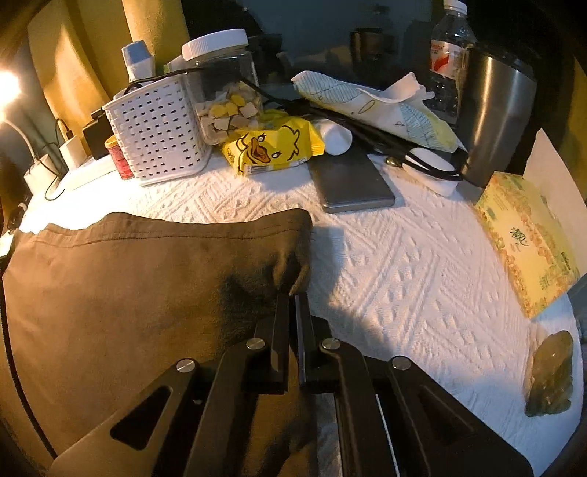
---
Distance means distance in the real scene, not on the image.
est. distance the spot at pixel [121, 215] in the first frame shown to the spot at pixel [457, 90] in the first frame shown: 39.5 centimeters.
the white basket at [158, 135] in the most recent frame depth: 18.6 centimeters.
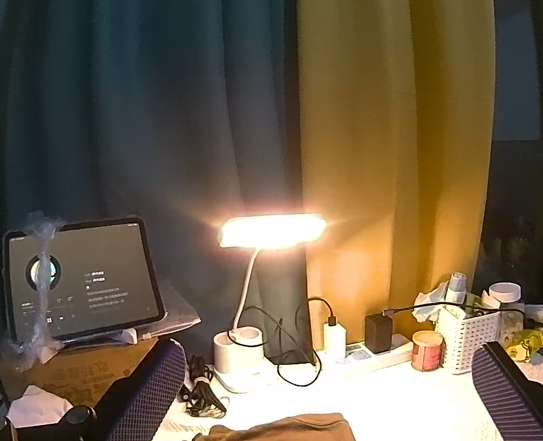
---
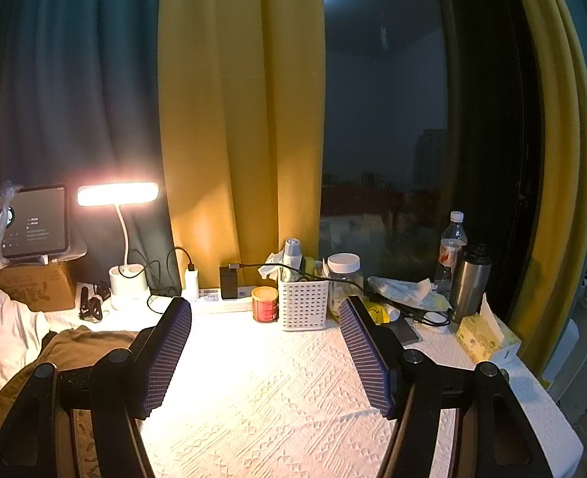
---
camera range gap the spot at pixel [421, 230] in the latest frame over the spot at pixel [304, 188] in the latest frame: 35.7 centimeters.
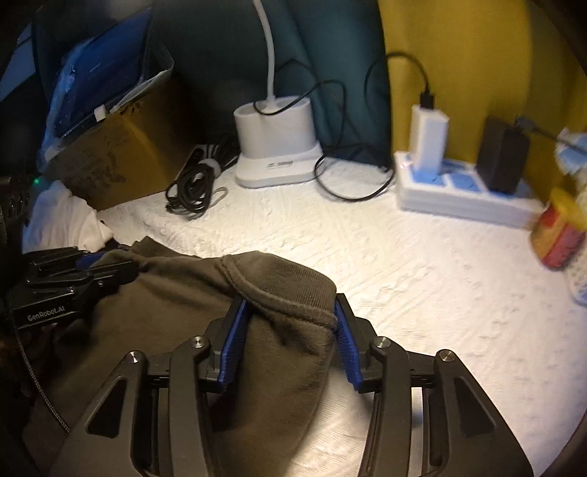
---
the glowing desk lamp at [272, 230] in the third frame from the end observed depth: 43.3 centimeters.
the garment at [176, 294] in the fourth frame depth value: 14.0 centimeters.
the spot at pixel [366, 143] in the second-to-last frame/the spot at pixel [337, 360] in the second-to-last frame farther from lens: The spot at pixel [366, 143] in the second-to-last frame.
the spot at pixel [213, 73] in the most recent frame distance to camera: 22.5 centimeters.
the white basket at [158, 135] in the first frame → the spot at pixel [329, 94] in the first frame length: 17.1 centimeters.
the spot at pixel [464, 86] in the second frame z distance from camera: 47.2 centimeters.
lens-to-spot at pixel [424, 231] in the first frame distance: 15.6 centimeters.
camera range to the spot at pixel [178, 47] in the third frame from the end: 45.4 centimeters.
